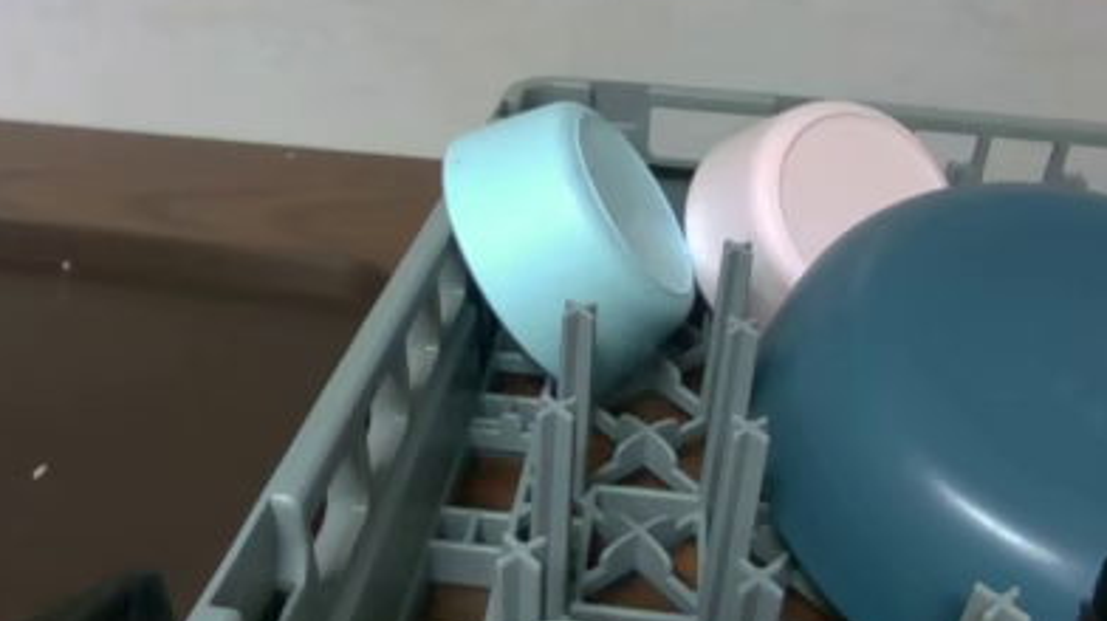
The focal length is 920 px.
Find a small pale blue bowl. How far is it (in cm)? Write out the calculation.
Position in the image: (560, 213)
Edges: (510, 118), (635, 368)
Apparent size = √((635 − 510)² + (368 − 118)²) = 280 px
Physical size ≈ 10.6 cm
Depth = focal length × physical size ÷ apparent size = 920 × 10.6 ÷ 280 = 34.8 cm
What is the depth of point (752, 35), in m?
0.562
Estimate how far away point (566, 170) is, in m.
0.327
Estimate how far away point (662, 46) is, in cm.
57.0
